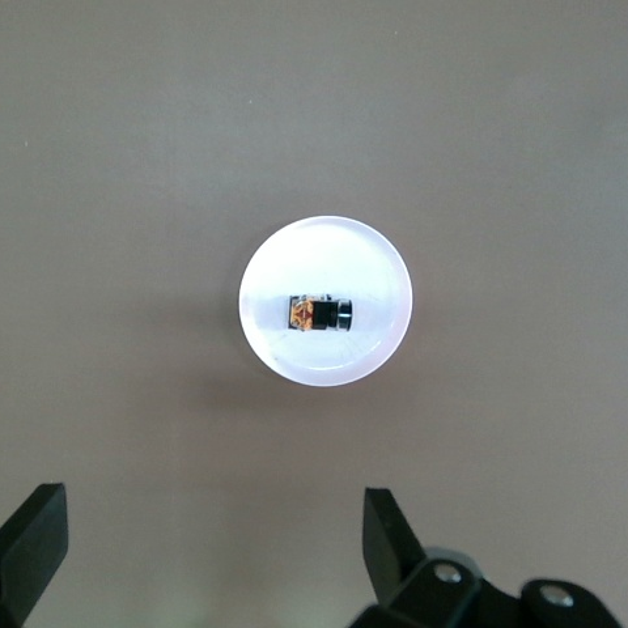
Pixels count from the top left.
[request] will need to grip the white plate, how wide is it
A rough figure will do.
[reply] Something like 0.18 m.
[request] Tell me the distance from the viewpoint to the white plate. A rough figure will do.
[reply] It's roughly 0.55 m from the lens.
